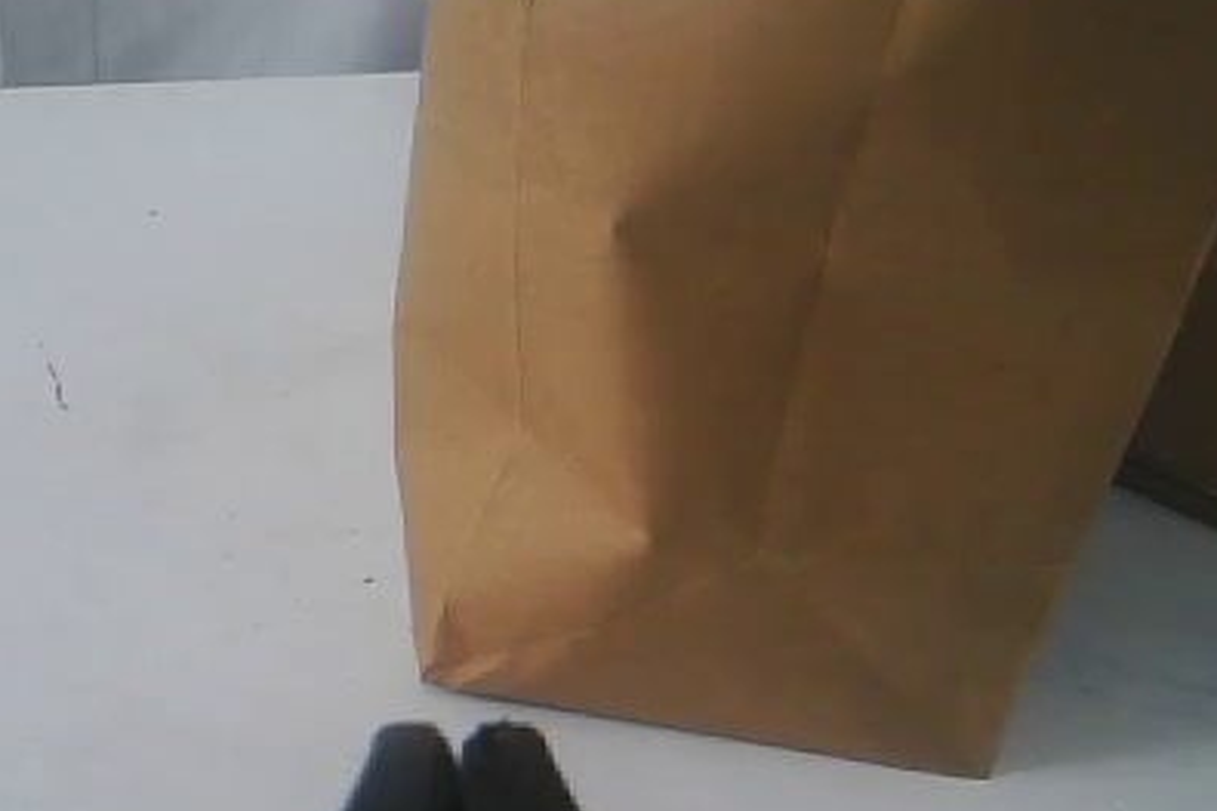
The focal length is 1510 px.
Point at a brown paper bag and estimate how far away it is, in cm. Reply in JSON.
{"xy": [845, 81], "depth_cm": 27.2}
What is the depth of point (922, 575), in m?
0.34
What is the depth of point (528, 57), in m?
0.30
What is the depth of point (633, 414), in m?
0.32
